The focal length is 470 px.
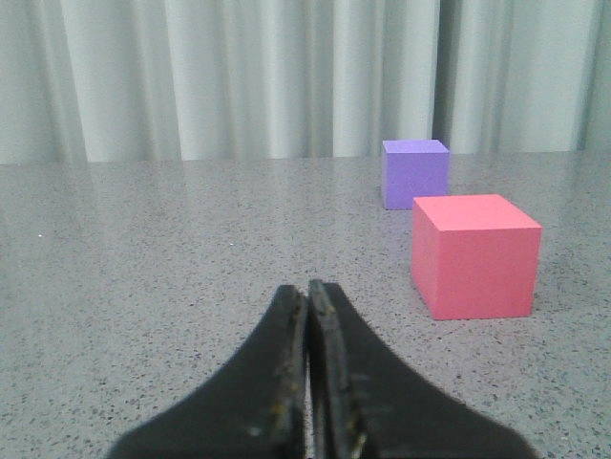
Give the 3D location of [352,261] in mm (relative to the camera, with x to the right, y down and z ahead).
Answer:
(37, 42, 369)

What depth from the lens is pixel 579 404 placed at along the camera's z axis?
8.75 inches

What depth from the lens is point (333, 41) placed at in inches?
25.83

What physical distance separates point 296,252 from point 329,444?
307mm

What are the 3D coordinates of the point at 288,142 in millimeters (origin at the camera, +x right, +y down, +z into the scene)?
(-26, -100, 705)

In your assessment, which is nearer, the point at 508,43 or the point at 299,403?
the point at 299,403

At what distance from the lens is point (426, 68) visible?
0.661 meters

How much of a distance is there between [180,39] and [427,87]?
1.154 feet

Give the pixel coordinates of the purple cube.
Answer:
[413, 173]

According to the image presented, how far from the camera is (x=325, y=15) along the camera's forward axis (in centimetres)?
65.8

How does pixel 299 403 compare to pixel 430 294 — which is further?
pixel 430 294

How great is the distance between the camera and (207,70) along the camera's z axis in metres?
0.681

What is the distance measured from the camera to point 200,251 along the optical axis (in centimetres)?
39.7

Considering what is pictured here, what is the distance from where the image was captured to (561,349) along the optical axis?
0.260 metres

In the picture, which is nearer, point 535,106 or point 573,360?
point 573,360

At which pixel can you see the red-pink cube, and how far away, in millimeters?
(475,253), 276 millimeters

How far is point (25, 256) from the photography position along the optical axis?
0.396 meters

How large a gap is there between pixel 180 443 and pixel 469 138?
0.704 m

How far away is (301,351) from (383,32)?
646mm
